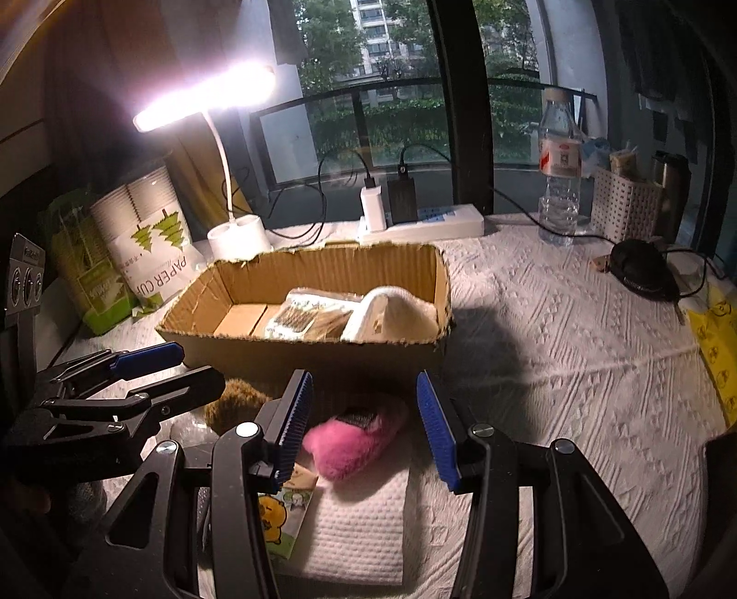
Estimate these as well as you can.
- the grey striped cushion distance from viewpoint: grey striped cushion not found
- the surface at [337, 296] depth: 27.5 centimetres
- white desk lamp pixel: [236, 240]
- which nearer the surface at [241, 167] vs the surface at [399, 343]: the surface at [399, 343]
- the folded white paper towel distance from lens: 12.7 centimetres
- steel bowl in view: false
